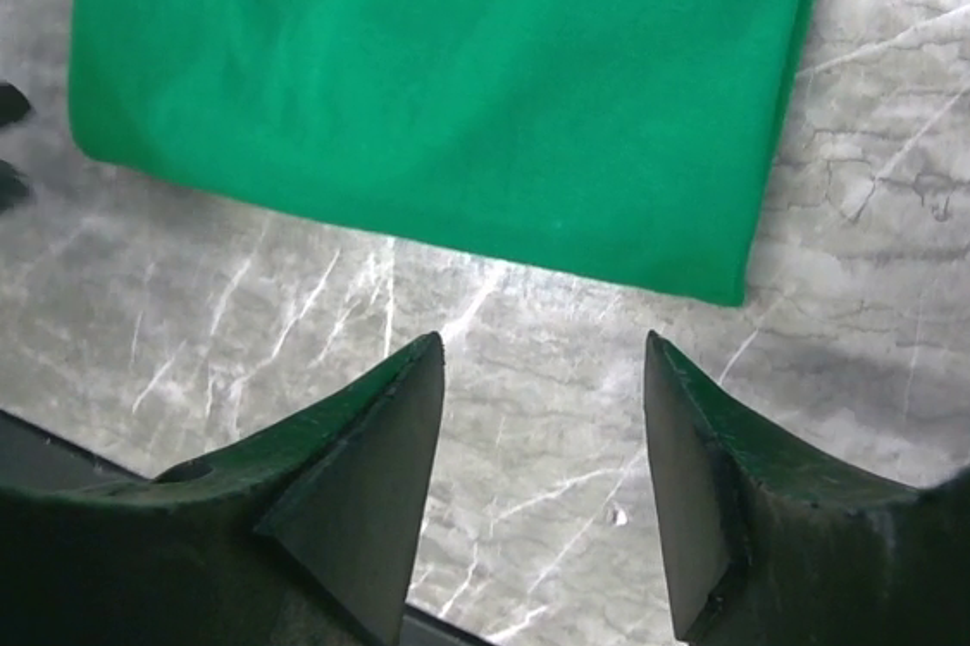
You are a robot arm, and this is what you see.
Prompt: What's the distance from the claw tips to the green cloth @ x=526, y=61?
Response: 7.8 centimetres

